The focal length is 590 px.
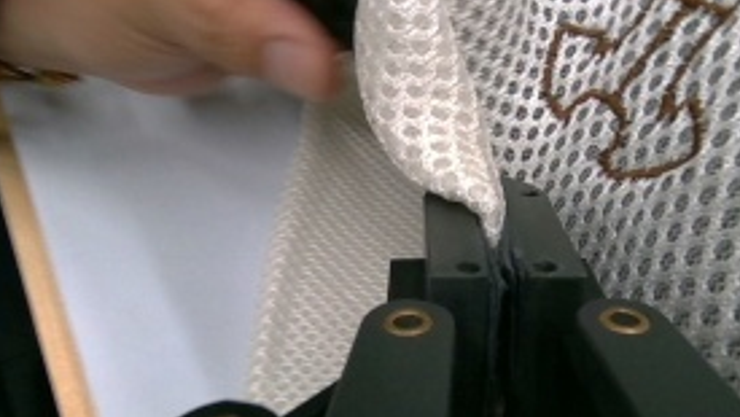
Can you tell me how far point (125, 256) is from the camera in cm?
22.1

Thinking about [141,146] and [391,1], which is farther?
[141,146]

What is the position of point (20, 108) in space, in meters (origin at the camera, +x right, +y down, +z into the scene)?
(-0.144, -0.042, 0.257)

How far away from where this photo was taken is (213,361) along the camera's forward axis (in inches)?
7.88

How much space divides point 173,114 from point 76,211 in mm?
53

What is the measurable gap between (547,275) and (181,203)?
18.4cm

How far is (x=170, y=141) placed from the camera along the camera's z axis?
9.63 inches

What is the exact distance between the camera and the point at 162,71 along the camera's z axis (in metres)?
0.18

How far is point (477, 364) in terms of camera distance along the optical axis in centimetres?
7.7

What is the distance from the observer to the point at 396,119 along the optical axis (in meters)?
0.10

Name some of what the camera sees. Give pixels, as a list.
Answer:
- embroidery (641, 92)

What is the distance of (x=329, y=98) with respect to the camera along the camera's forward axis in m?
0.15

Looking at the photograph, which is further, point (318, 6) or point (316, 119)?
point (316, 119)

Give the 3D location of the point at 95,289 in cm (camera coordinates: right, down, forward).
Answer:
(-9.4, 2.8, 21.6)

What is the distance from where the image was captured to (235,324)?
20.5 cm

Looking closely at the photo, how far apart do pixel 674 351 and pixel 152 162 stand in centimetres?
21.8

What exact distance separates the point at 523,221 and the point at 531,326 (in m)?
0.02

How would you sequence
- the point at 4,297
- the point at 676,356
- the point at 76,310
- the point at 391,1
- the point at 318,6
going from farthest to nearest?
the point at 4,297
the point at 76,310
the point at 318,6
the point at 391,1
the point at 676,356
